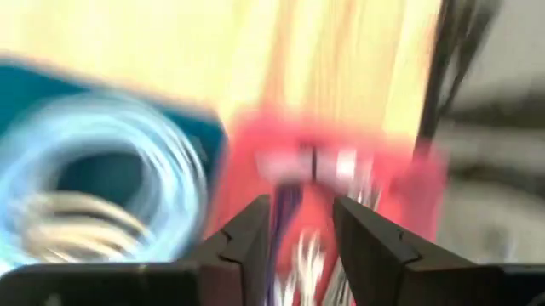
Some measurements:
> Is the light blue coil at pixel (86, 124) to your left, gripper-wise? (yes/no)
Yes
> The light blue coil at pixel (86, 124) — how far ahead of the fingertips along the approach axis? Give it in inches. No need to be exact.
6 inches or so.
